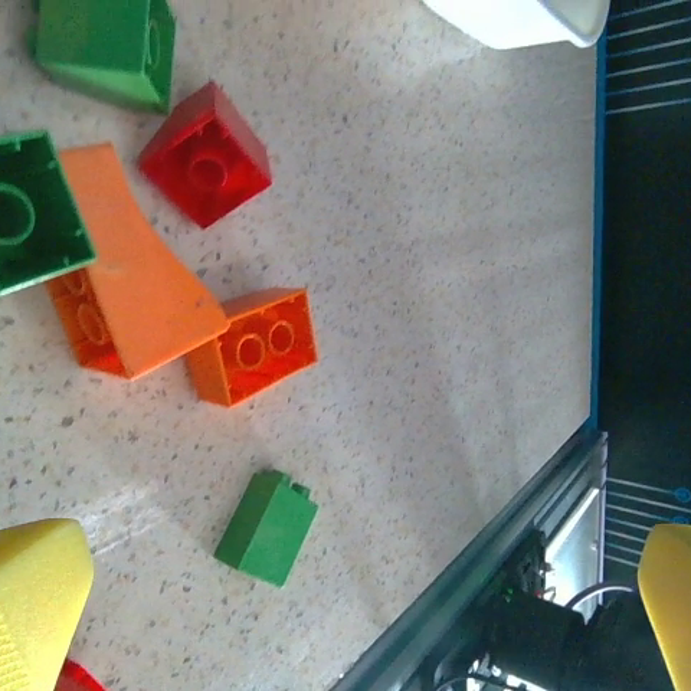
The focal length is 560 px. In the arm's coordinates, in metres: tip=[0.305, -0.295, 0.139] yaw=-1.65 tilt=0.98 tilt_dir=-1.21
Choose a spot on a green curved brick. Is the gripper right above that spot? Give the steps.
Green curved brick: pixel (107, 49)
Going straight down, the gripper lands at: (33, 430)
Offset right in the image ≈ 0.013 m
Offset up in the image ≈ 0.108 m
Image right, in the arm's axes = (cos(yaw), sin(yaw)) = (cos(-1.65), sin(-1.65)) = (-0.079, -0.997)
Image up, in the arm's axes = (-sin(yaw), cos(yaw)) = (0.997, -0.079)
Move = offset right * image right + offset up * image up = 0.013 * (-0.079, -0.997) + 0.108 * (0.997, -0.079) = (0.107, -0.021) m
Target = tip + move = (0.305, -0.295) + (0.107, -0.021) = (0.412, -0.316) m
Length of the move = sqrt(0.107^2 + (-0.021)^2) = 0.109 m
Lined up (within 0.02 m)? 0.109 >= 0.02, so no
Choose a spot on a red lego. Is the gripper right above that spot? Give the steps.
Red lego: pixel (206, 159)
Going straight down, the gripper lands at: (33, 430)
Offset right in the image ≈ 0.050 m
Offset up in the image ≈ 0.086 m
Image right, in the arm's axes = (cos(yaw), sin(yaw)) = (cos(-1.65), sin(-1.65)) = (-0.079, -0.997)
Image up, in the arm's axes = (-sin(yaw), cos(yaw)) = (0.997, -0.079)
Move = offset right * image right + offset up * image up = 0.050 * (-0.079, -0.997) + 0.086 * (0.997, -0.079) = (0.082, -0.057) m
Target = tip + move = (0.305, -0.295) + (0.082, -0.057) = (0.387, -0.352) m
Length of the move = sqrt(0.082^2 + (-0.057)^2) = 0.100 m
Lined up (within 0.02 m)? 0.100 >= 0.02, so no
